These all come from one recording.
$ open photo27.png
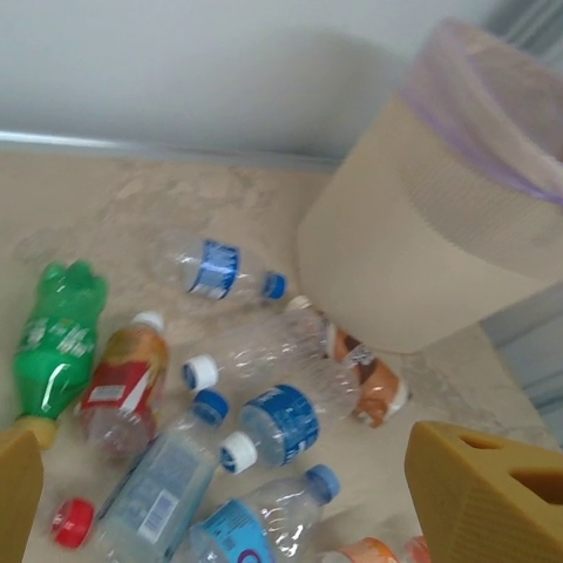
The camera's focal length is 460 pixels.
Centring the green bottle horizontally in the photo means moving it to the right.
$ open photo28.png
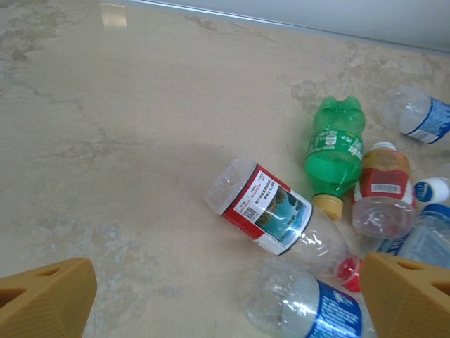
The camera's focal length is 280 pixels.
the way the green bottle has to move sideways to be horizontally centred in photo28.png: left.
